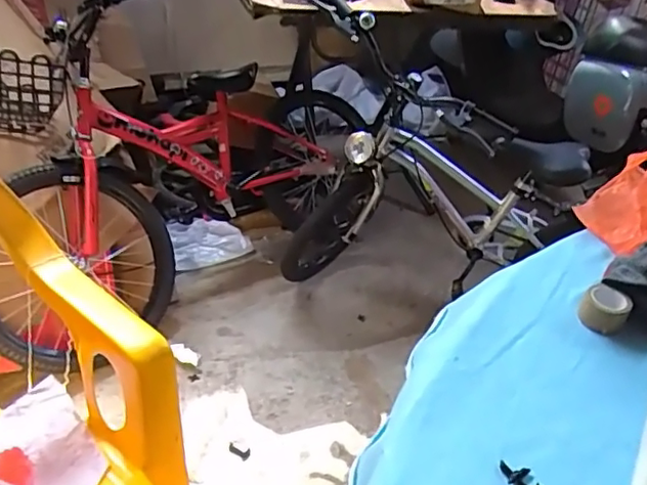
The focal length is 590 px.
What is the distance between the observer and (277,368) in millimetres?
1573

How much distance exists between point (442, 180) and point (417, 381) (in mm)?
1258

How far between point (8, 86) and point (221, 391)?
907mm

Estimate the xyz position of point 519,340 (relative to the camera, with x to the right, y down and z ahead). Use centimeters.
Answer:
(16.3, 8.1, 48.9)

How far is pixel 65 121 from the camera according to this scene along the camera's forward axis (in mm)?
1554

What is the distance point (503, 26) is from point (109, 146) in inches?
57.12

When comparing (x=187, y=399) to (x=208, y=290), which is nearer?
(x=187, y=399)

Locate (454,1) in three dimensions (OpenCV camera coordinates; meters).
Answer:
(0.357, -0.660, 1.616)

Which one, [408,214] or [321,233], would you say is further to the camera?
[408,214]

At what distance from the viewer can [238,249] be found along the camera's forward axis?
1.980 meters

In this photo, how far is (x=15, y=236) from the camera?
0.884m

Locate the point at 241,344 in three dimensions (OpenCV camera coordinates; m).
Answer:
(-0.225, 0.279, 1.635)

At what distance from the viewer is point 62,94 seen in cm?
149.7

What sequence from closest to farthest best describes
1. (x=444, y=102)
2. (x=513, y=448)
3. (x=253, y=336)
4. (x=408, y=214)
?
(x=513, y=448) → (x=444, y=102) → (x=253, y=336) → (x=408, y=214)

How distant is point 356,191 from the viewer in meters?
1.624

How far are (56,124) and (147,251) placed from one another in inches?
15.76

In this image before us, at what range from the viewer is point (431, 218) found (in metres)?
2.259

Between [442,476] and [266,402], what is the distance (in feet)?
3.734

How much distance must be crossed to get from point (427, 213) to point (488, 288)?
174.0cm

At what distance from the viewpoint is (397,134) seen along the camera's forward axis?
5.111 feet

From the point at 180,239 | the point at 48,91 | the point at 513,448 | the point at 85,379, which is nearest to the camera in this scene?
the point at 513,448

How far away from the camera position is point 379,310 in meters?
1.754

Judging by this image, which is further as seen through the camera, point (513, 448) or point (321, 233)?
point (321, 233)
